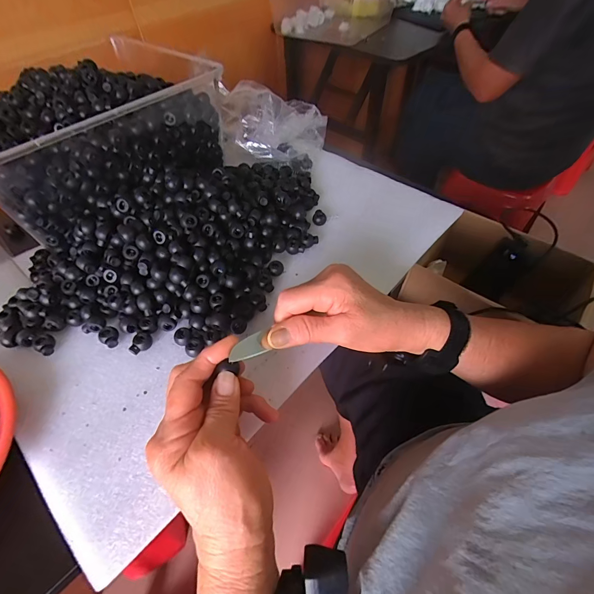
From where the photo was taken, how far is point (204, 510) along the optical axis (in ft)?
0.656

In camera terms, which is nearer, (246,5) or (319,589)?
(319,589)

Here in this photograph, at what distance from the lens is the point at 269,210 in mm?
417

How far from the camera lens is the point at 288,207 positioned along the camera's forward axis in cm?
41.8

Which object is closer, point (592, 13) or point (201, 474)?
point (201, 474)

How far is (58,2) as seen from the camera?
66.5cm

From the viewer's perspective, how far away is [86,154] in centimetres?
34.7

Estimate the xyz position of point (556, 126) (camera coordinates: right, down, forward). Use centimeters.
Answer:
(65.3, -42.8, 84.6)

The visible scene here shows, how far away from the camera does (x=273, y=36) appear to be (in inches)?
37.28

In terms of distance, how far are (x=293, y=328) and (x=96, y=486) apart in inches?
7.54

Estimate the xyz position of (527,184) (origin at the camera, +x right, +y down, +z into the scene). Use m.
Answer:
(0.718, -0.349, 1.046)

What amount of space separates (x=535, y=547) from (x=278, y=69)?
49.80 inches

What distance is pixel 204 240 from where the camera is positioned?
361 mm

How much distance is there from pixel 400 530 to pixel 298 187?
1.234 ft

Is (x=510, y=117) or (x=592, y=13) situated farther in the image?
(x=510, y=117)

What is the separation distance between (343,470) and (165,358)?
2.035 feet

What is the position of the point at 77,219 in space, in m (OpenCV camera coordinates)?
(-0.242, -0.085, 0.370)

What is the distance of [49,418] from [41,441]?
0.019 metres

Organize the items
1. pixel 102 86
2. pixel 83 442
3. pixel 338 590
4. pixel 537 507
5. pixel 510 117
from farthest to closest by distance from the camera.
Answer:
pixel 510 117, pixel 102 86, pixel 83 442, pixel 338 590, pixel 537 507

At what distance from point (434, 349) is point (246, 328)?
0.590 feet

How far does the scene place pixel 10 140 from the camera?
1.262ft

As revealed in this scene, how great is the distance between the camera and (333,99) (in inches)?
45.42

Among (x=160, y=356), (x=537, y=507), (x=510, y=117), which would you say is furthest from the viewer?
(x=510, y=117)
